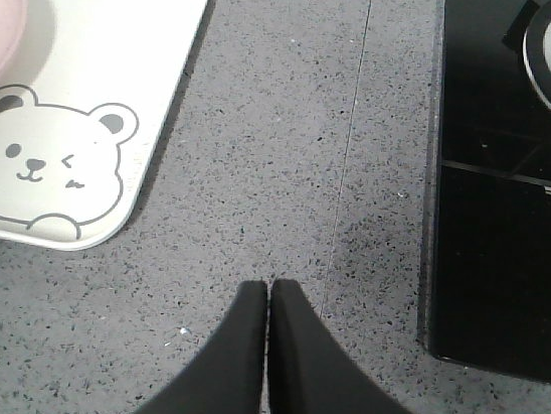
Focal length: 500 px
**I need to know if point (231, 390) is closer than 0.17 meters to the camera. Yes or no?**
yes

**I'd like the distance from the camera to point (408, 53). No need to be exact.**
0.38 meters

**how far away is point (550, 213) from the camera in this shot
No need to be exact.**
0.31 meters

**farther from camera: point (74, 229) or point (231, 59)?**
point (231, 59)

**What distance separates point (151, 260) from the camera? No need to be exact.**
0.29 meters

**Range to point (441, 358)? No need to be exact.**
0.27 meters

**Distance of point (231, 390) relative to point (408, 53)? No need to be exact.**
0.36 meters

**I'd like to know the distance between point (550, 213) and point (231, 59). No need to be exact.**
0.24 meters

